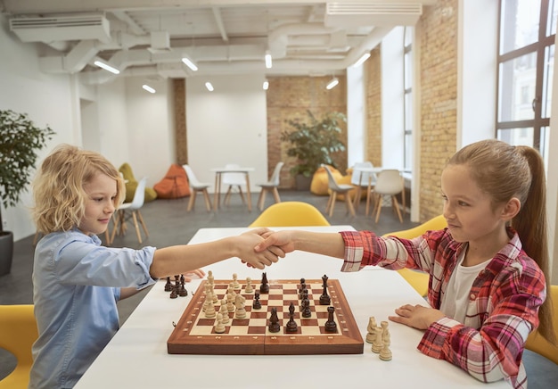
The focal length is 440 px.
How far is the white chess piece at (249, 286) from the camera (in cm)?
158.4
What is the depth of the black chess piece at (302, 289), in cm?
154.7
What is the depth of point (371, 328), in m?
1.197
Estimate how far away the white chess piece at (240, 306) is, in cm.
134.6
